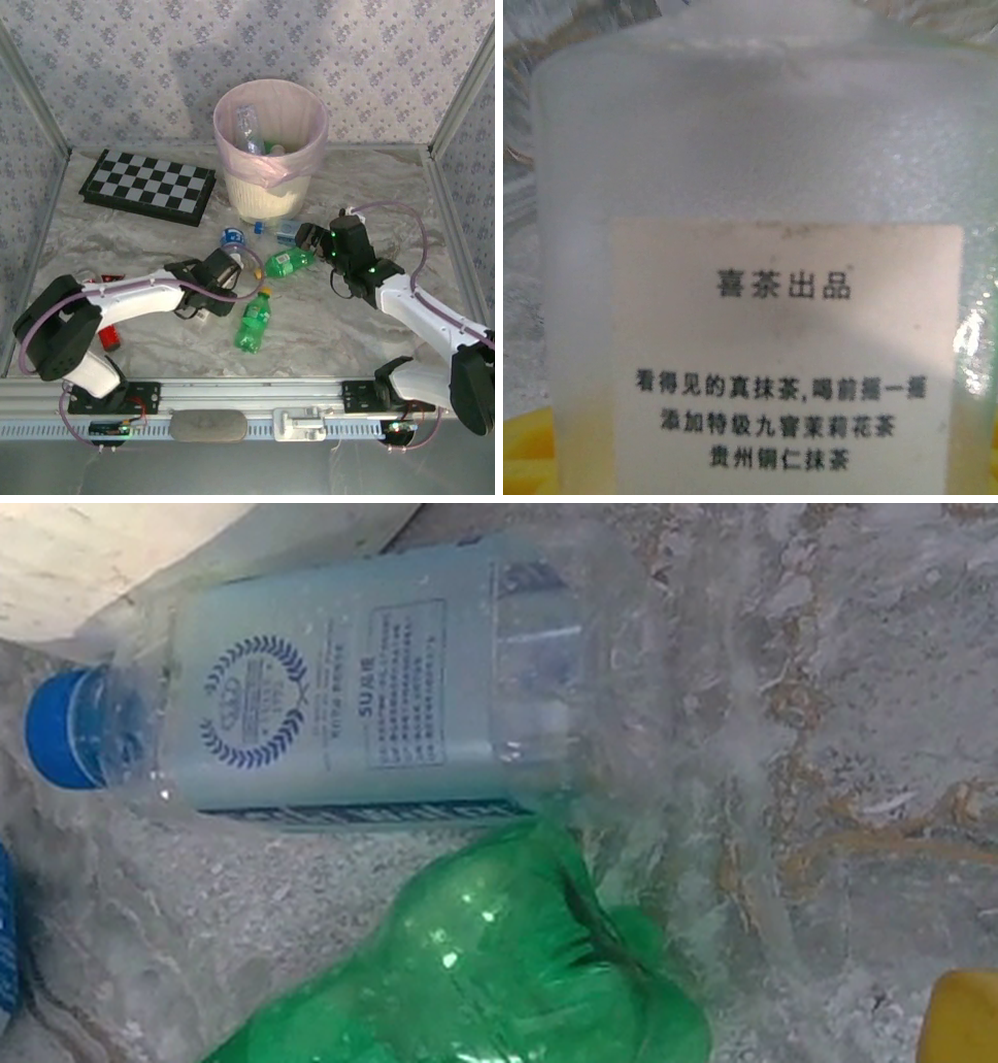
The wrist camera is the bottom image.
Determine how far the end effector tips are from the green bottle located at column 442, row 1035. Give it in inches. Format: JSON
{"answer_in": 3.4}
